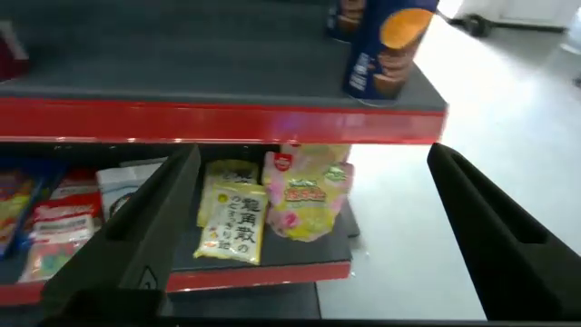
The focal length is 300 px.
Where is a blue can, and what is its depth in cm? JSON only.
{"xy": [396, 19], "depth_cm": 25.4}
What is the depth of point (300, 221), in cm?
63.6
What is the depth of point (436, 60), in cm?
234.6
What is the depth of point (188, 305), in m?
0.91
